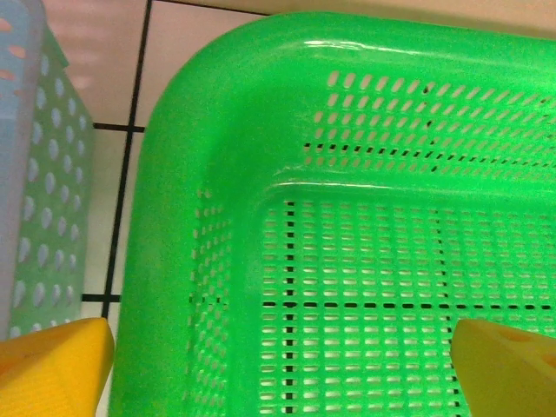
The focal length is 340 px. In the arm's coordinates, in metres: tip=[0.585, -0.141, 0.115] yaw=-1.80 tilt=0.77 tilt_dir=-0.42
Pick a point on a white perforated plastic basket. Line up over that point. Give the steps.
White perforated plastic basket: pixel (45, 121)
Spot straight below the gripper: (247, 325)
Gap right in the image ≈ -0.087 m
Gap up in the image ≈ 0.076 m
Image right, in the arm's axes = (cos(yaw), sin(yaw)) = (cos(-1.80), sin(-1.80)) = (-0.227, -0.974)
Image up, in the arm's axes = (-sin(yaw), cos(yaw)) = (0.974, -0.227)
Move = gap right * image right + gap up * image up = -0.087 * (-0.227, -0.974) + 0.076 * (0.974, -0.227) = (0.094, 0.067) m
Target = tip + move = (0.585, -0.141) + (0.094, 0.067) = (0.679, -0.074) m
Length of the move = sqrt(0.094^2 + 0.067^2) = 0.115 m
Lined up to begin with (within 0.02 m)? 0.115 >= 0.02, so no
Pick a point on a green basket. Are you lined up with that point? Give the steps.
Green basket: pixel (346, 182)
Spot straight below the gripper: (247, 325)
Gap right in the image ≈ 0.058 m
Gap up in the image ≈ 0.083 m
Image right, in the arm's axes = (cos(yaw), sin(yaw)) = (cos(-1.80), sin(-1.80)) = (-0.227, -0.974)
Image up, in the arm's axes = (-sin(yaw), cos(yaw)) = (0.974, -0.227)
Move = gap right * image right + gap up * image up = 0.058 * (-0.227, -0.974) + 0.083 * (0.974, -0.227) = (0.068, -0.075) m
Target = tip + move = (0.585, -0.141) + (0.068, -0.075) = (0.653, -0.216) m
Length of the move = sqrt(0.068^2 + (-0.075)^2) = 0.101 m
Lined up (within 0.02 m)? 0.101 >= 0.02, so no
